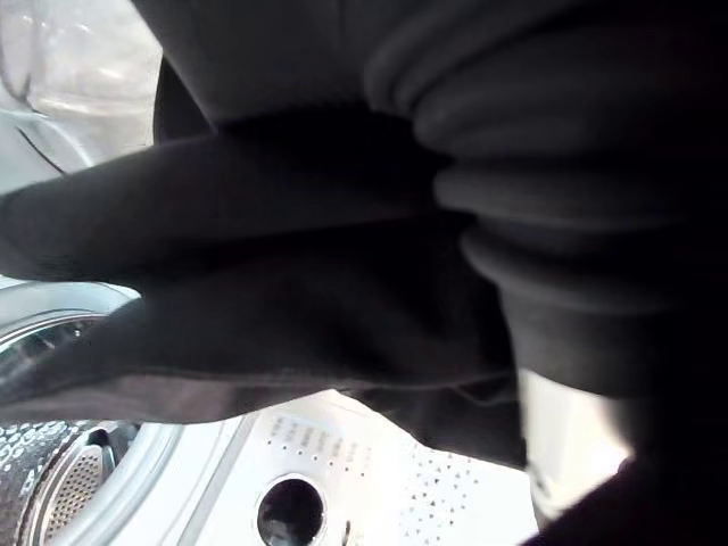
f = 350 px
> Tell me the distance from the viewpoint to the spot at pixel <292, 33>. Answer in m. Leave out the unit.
0.062
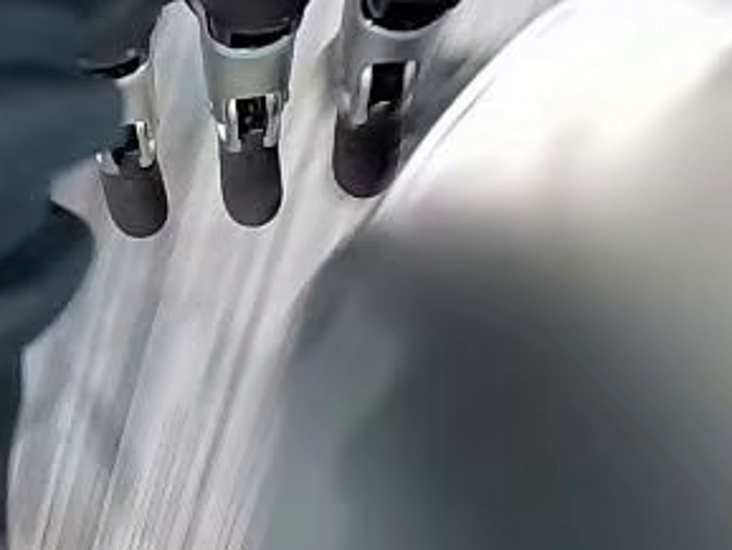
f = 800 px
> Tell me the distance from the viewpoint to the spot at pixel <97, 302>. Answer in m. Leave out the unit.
0.780
